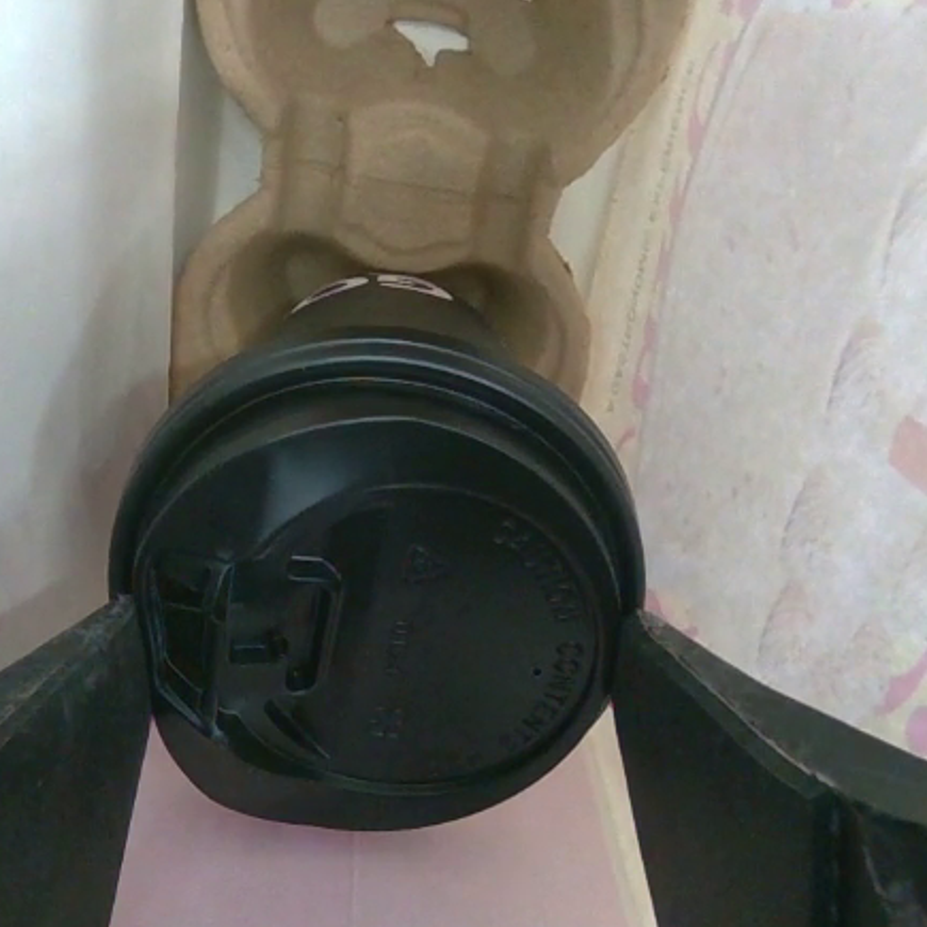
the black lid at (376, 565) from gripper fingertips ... 0.7 inches
